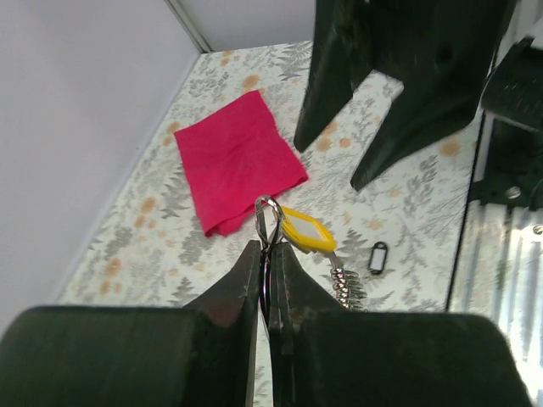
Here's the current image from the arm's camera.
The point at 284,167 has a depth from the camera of 22.8 inches.
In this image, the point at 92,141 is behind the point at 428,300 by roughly 12.8 inches.
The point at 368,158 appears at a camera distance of 7.0 inches.
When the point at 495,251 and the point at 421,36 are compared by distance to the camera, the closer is the point at 421,36.
